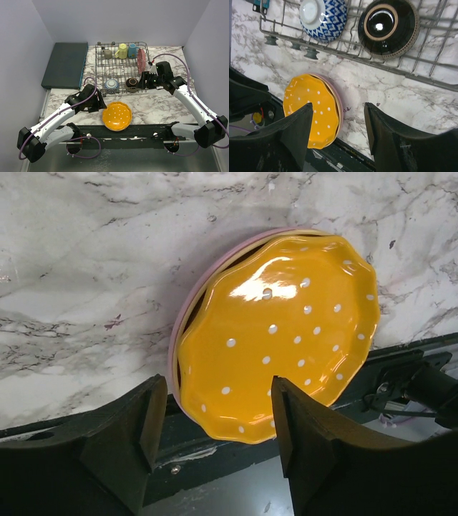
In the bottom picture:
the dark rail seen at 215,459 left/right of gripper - Left.
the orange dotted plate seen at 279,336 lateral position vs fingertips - 5 cm right.
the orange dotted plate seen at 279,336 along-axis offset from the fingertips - 8 cm.
